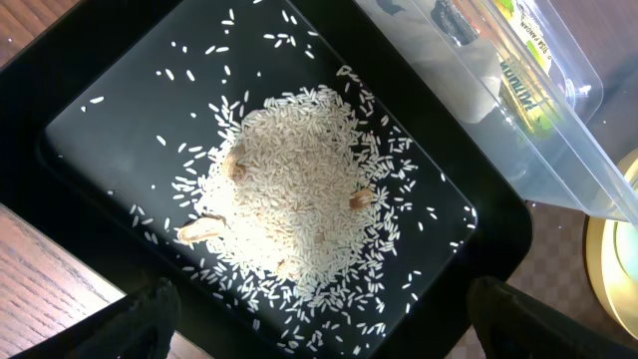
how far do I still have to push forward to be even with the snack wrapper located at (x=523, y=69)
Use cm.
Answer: approximately 7.3 cm
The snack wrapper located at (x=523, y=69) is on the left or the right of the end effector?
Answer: right
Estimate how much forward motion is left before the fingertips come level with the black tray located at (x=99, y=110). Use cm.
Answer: approximately 10.7 cm
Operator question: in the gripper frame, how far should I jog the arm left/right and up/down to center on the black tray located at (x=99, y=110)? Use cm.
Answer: 12.4 cm left and 2.8 cm up
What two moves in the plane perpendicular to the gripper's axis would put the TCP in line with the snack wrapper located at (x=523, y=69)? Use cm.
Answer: 8.7 cm right and 5.4 cm up
